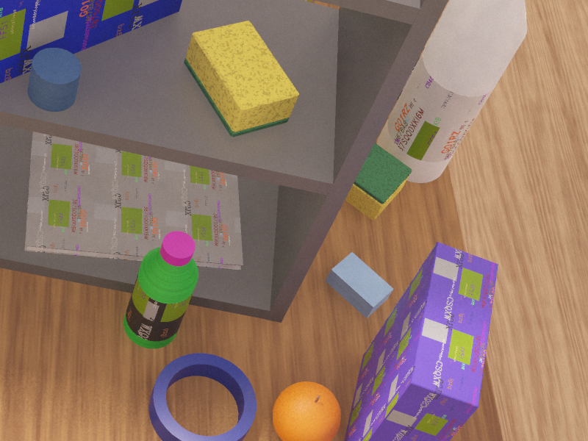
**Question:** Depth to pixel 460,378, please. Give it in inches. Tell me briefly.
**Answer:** The image puts pixel 460,378 at a depth of 38.5 in.

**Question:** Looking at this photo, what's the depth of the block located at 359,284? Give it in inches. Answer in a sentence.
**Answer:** The camera is separated from the block located at 359,284 by 49.0 in.

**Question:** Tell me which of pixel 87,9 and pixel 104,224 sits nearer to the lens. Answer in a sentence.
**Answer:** Of pixel 87,9 and pixel 104,224, the camera is closer to pixel 87,9.

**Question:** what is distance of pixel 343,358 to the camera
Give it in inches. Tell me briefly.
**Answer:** Pixel 343,358 lies at roughly 47.8 in from the camera.

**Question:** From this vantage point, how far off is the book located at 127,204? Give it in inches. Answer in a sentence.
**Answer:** The image puts the book located at 127,204 at a depth of 48.0 in.

